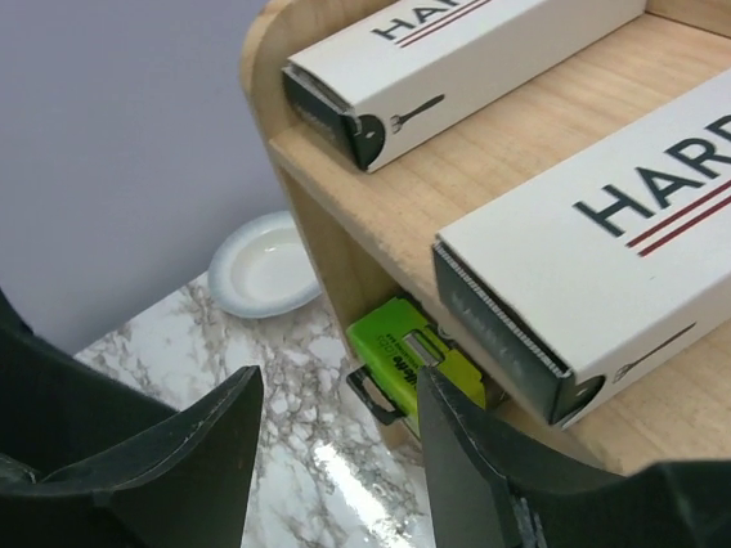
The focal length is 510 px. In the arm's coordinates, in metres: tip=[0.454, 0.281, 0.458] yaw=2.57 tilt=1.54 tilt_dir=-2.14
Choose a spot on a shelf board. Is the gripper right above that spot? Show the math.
Shelf board: pixel (696, 408)
Where the gripper would land: (344, 395)
Error right in the picture ≈ 0.097 m
Error up in the picture ≈ -0.016 m
Picture right, in the arm's axes = (cos(yaw), sin(yaw)) = (cos(2.57), sin(2.57)) = (-0.841, 0.541)
Picture up, in the arm's axes = (-sin(yaw), cos(yaw)) = (-0.541, -0.841)
Move = error right · picture right + error up · picture up = 0.097 · (-0.841, 0.541) + (-0.016) · (-0.541, -0.841) = (-0.073, 0.066) m
Goal = tip + move = (0.454, 0.281) + (-0.073, 0.066) = (0.381, 0.347) m
Length of the move = √((-0.073)² + 0.066²) = 0.098 m
Lined up (within 0.02 m)? 0.098 ≥ 0.02, so no
